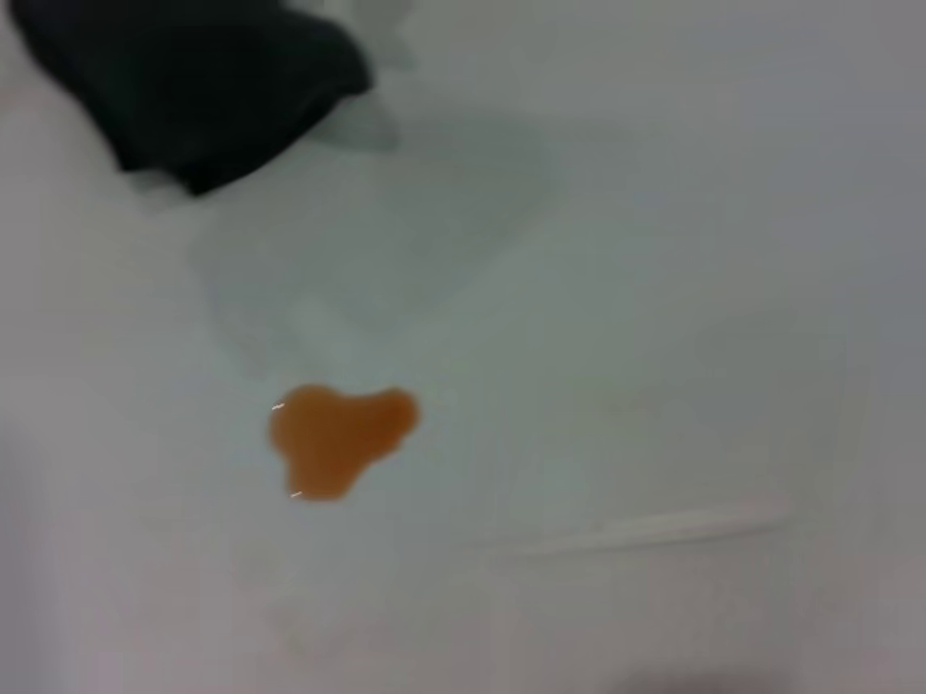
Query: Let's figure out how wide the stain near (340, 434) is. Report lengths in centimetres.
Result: It measures about 3.9 centimetres.
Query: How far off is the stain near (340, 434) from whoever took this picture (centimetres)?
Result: That's 26.6 centimetres.
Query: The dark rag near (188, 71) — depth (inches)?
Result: Roughly 11.3 inches from the viewpoint.
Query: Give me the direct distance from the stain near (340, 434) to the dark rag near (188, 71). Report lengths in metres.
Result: Roughly 0.129 metres.
